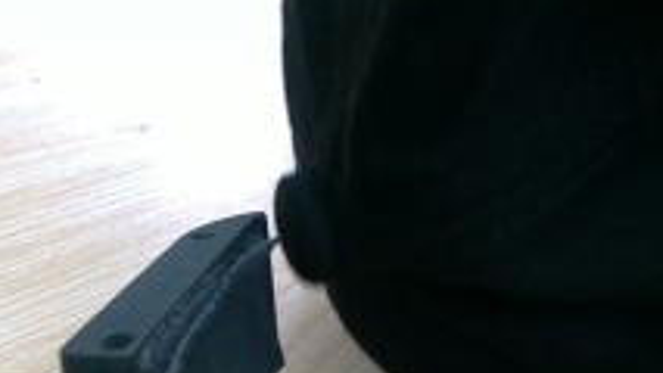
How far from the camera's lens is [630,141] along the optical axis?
91 millimetres

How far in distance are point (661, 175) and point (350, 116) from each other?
0.05m

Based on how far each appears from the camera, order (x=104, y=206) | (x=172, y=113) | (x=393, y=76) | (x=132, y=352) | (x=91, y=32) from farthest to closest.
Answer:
1. (x=91, y=32)
2. (x=172, y=113)
3. (x=104, y=206)
4. (x=393, y=76)
5. (x=132, y=352)

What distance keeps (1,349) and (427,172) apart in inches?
4.68

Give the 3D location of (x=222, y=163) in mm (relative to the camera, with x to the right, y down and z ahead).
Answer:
(-34, -7, 227)

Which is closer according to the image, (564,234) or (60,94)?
(564,234)

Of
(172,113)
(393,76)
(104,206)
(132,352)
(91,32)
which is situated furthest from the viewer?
(91,32)

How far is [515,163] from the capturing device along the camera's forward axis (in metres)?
0.09

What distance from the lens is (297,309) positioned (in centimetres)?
18.0

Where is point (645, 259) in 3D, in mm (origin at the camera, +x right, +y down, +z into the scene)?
(48, 11, 97)

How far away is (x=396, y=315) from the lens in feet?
0.38

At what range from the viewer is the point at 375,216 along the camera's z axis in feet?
0.29

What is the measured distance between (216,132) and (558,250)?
163 mm

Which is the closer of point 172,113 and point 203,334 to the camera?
point 203,334

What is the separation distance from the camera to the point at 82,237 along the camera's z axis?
0.20 metres

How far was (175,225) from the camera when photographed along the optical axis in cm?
20.4

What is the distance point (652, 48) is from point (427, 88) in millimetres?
31

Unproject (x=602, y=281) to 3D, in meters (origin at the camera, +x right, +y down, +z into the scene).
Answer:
(0.042, 0.015, 0.099)

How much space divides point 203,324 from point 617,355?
0.217 ft

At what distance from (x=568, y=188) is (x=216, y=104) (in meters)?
0.18

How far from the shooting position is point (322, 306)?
181mm

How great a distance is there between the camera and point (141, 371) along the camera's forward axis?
0.218 feet
